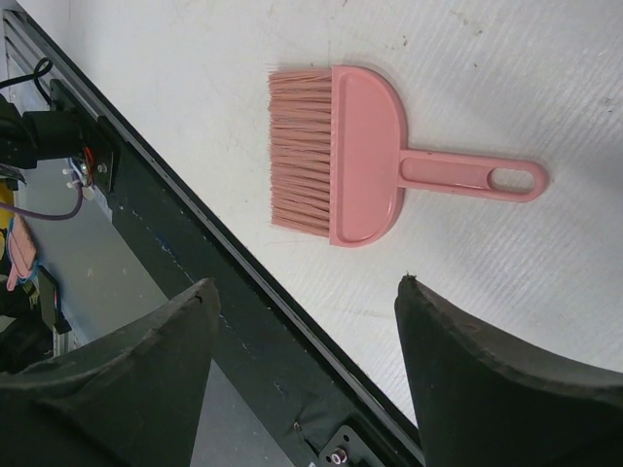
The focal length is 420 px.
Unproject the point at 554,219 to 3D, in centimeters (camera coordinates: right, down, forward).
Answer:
(12.2, -0.7, 21.1)

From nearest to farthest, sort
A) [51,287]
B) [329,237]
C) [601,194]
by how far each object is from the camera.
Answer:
[601,194] < [329,237] < [51,287]

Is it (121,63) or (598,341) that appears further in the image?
(121,63)

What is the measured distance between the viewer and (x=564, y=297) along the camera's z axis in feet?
0.707

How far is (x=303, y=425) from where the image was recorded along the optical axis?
39.1cm

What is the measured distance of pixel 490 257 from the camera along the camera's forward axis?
237 mm

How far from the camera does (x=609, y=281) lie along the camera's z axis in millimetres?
200

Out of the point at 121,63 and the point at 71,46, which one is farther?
the point at 71,46

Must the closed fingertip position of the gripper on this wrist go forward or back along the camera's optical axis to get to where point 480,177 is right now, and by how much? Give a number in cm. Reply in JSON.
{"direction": "forward", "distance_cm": 7.9}

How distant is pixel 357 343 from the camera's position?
1.050ft

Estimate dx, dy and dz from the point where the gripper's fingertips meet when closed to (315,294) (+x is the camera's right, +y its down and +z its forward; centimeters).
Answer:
(0.5, 3.0, 18.9)

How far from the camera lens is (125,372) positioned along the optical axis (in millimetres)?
74

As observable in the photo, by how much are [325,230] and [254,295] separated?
12.6 cm

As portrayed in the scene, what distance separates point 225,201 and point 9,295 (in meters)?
2.770

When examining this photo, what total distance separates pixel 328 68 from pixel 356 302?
16.5 cm

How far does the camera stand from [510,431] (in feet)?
0.213

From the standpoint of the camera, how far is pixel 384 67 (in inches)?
10.03

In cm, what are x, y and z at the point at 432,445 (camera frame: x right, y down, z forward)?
(3.1, 5.3, 10.5)

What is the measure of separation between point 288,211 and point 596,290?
0.677 ft

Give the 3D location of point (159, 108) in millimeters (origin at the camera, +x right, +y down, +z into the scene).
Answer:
(-157, -129, 432)

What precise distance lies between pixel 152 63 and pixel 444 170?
328 millimetres

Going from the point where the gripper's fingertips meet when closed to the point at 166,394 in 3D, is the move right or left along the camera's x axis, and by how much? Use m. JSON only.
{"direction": "left", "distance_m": 0.032}

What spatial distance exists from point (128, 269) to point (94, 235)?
4.18 inches

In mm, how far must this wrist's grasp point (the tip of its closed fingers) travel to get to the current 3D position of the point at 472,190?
128

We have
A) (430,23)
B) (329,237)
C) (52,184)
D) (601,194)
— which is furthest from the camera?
(52,184)

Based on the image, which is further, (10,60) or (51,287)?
(51,287)

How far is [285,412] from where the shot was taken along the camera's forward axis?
405mm
